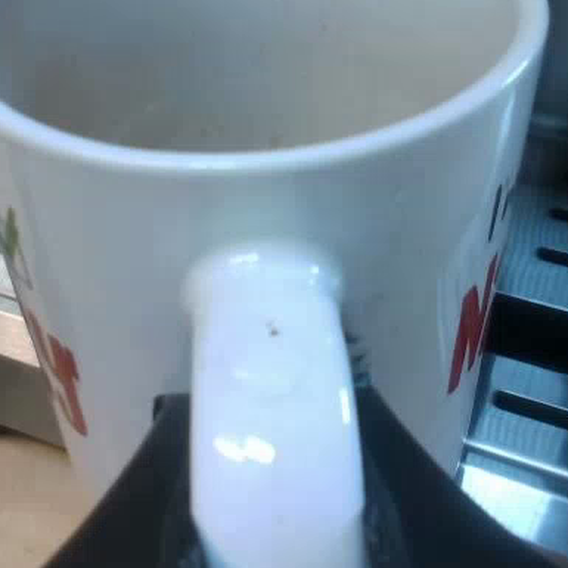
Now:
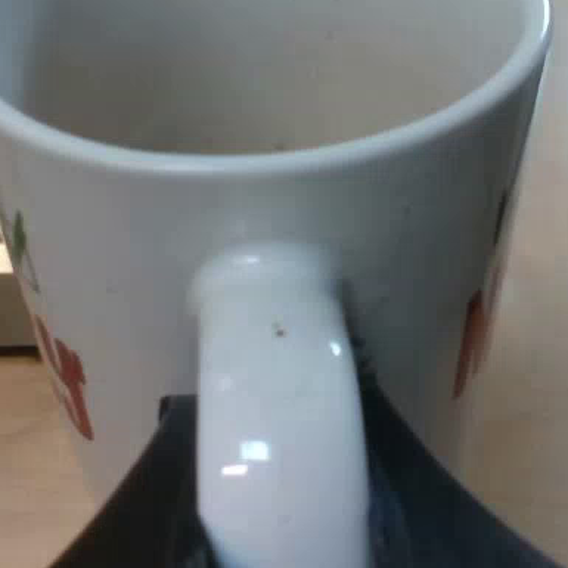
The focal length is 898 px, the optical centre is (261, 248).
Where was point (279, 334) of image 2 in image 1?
moved
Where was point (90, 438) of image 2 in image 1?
moved
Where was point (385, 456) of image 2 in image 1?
on the gripper
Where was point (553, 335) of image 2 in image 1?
out of view
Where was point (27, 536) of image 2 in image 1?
out of view
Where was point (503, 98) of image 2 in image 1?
moved
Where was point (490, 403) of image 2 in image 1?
out of view
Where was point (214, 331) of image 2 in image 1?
moved
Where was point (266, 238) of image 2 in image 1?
moved
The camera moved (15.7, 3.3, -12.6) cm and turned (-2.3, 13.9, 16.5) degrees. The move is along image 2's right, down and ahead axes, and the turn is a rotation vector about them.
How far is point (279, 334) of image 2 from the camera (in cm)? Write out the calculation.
In image 1: it moved, so can't triangulate
Estimated depth ≈ 9.3 cm
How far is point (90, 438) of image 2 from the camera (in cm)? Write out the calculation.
In image 1: it moved, so can't triangulate
Estimated depth ≈ 14.4 cm
